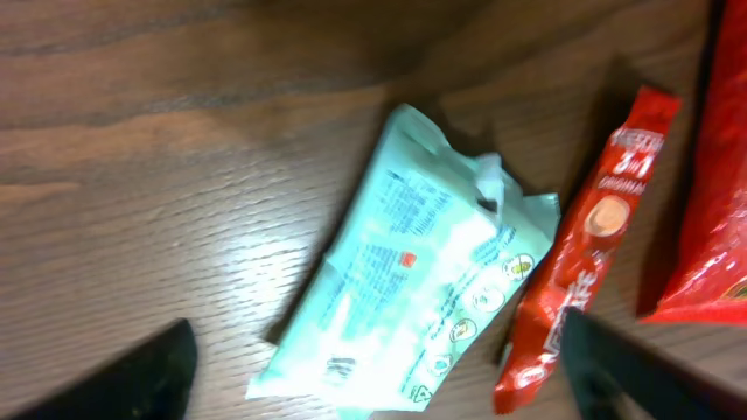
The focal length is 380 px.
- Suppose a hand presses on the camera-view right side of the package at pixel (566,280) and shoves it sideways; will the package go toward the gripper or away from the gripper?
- toward the gripper
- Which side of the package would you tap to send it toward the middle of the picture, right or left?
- right
